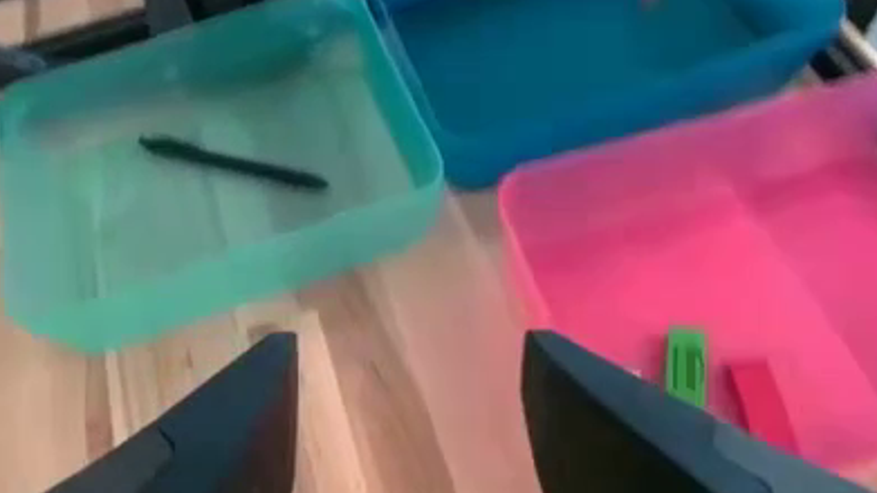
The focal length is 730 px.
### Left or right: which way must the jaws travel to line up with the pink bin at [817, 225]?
Confirmed: right.

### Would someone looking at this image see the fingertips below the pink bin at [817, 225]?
Yes.

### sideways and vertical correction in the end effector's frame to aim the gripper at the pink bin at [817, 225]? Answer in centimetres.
Aligning the claw with the pink bin at [817, 225] in the end effector's frame takes 26.4 cm right and 8.8 cm down.

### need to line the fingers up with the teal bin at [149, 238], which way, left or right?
Left.

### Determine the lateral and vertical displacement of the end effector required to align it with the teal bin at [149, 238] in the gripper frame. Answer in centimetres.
The gripper should go 14.6 cm left and 11.6 cm down.

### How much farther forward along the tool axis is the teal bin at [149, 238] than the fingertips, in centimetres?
Around 35.9 cm forward.

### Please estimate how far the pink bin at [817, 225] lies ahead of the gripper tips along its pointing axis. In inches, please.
Roughly 12.1 in.

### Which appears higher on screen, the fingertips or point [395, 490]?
In the picture, the fingertips appear higher than point [395, 490].

